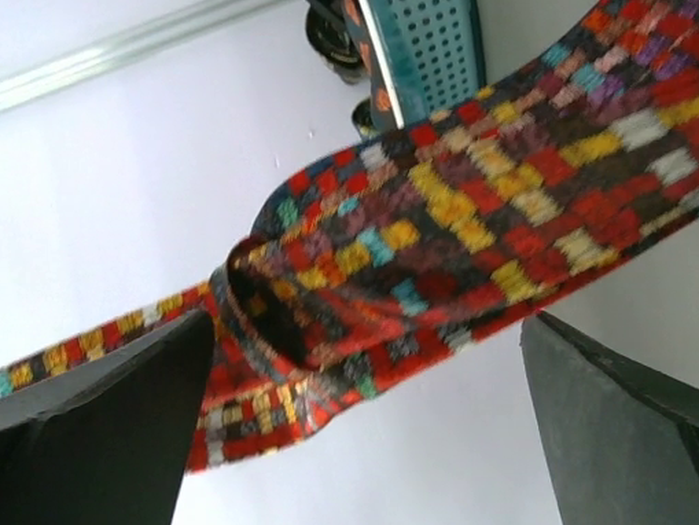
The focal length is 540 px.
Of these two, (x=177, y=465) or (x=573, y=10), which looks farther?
(x=573, y=10)

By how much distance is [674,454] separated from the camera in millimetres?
71

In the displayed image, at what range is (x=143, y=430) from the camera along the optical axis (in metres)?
0.103

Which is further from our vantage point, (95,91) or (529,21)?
(95,91)

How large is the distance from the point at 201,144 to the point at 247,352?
662 mm

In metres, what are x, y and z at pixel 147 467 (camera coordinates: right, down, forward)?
(-0.039, 0.039, 0.106)

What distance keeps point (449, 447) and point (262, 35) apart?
60.6 cm

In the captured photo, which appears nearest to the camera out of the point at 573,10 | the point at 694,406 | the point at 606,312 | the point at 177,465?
the point at 694,406

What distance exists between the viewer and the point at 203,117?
29.72 inches

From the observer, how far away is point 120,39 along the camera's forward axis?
77.2 cm

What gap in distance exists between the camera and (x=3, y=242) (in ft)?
2.548

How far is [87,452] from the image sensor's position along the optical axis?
3.32 inches

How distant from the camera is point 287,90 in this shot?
741 millimetres

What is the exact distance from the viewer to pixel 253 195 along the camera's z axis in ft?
2.390

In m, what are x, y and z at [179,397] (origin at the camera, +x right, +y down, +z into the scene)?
(-0.037, 0.030, 0.121)

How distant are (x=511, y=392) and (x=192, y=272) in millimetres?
435

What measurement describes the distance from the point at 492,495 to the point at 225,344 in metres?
0.585
